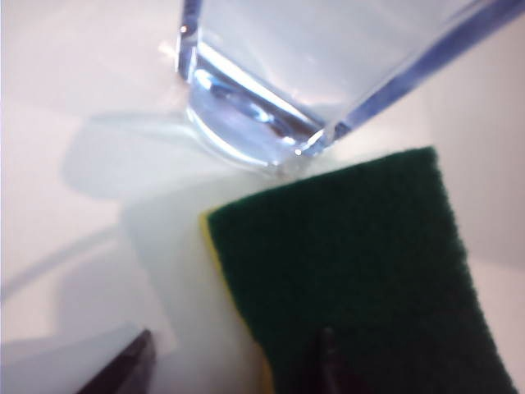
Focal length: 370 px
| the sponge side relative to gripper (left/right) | right |
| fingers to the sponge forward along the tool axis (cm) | 1.6 |
